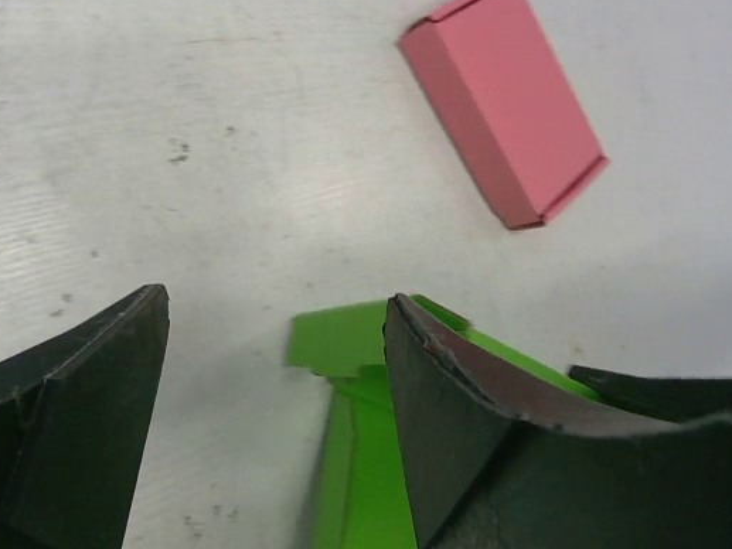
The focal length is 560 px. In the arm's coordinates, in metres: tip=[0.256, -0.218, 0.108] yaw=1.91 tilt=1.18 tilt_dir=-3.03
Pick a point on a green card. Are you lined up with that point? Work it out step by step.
Green card: at (374, 460)
Spot straight below the gripper: (177, 324)
Error right in the picture: about 0.083 m
Error up in the picture: about -0.055 m
Picture right, in the arm's axes = (cos(yaw), sin(yaw)) = (cos(1.91), sin(1.91)) = (-0.333, 0.943)
Picture up, in the arm's axes = (-sin(yaw), cos(yaw)) = (-0.943, -0.333)
Move = error right * picture right + error up * picture up = 0.083 * (-0.333, 0.943) + (-0.055) * (-0.943, -0.333) = (0.024, 0.097) m
New position = tip + move = (0.256, -0.218) + (0.024, 0.097) = (0.280, -0.121) m
Length of the move = sqrt(0.024^2 + 0.097^2) = 0.100 m
Lined up (within 0.02 m)? 0.100 >= 0.02, so no
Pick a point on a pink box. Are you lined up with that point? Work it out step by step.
Pink box: at (507, 98)
Spot straight below the gripper: (177, 324)
Error right in the picture: about 0.166 m
Error up in the picture: about 0.127 m
Picture right, in the arm's axes = (cos(yaw), sin(yaw)) = (cos(1.91), sin(1.91)) = (-0.333, 0.943)
Picture up, in the arm's axes = (-sin(yaw), cos(yaw)) = (-0.943, -0.333)
Move = error right * picture right + error up * picture up = 0.166 * (-0.333, 0.943) + 0.127 * (-0.943, -0.333) = (-0.175, 0.114) m
New position = tip + move = (0.256, -0.218) + (-0.175, 0.114) = (0.081, -0.104) m
Length of the move = sqrt((-0.175)^2 + 0.114^2) = 0.209 m
Lined up (within 0.02 m)? 0.209 >= 0.02, so no
